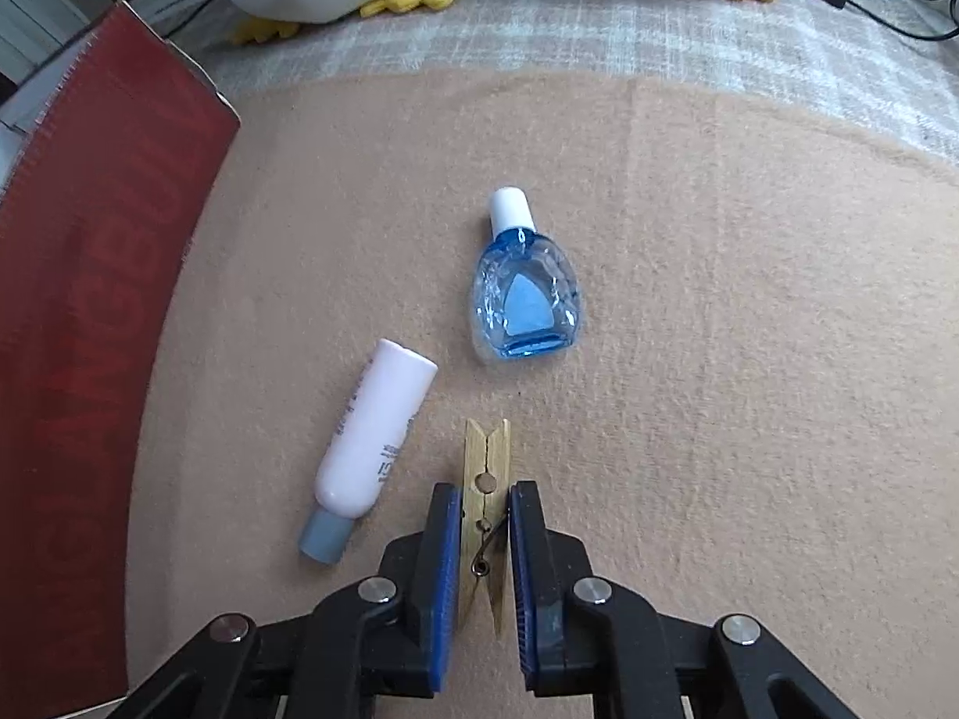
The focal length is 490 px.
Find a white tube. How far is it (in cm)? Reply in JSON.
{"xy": [373, 436], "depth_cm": 13.3}
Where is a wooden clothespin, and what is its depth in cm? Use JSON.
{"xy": [486, 463], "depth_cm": 12.3}
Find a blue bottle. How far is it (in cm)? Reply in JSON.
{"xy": [525, 287], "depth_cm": 14.2}
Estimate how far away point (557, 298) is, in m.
0.138
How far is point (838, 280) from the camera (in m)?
0.127
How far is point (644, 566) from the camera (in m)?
0.124
